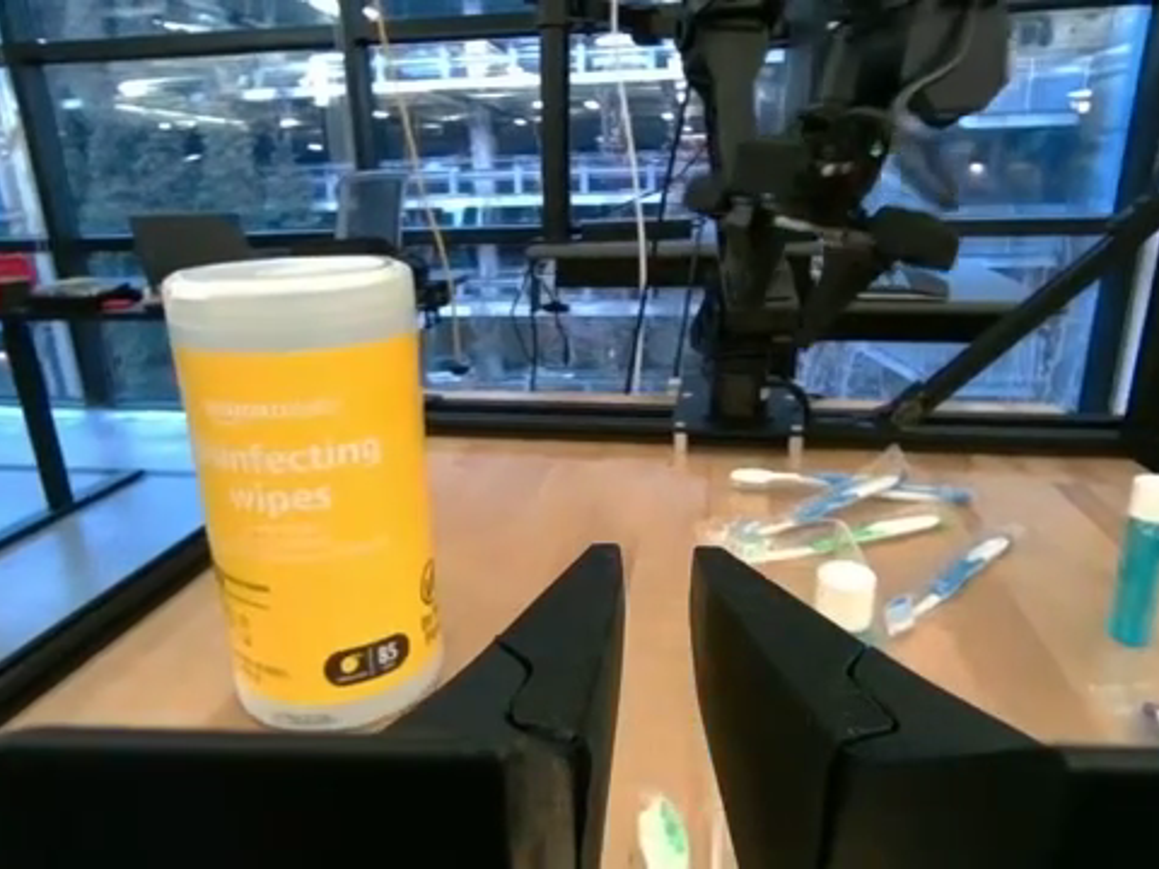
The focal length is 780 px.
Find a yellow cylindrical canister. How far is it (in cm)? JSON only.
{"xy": [290, 327], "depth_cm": 31.0}
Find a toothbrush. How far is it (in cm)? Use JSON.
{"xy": [901, 611], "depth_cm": 45.0}
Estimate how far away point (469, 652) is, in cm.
43.6
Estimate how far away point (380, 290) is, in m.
0.332
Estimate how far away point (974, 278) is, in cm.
125.3
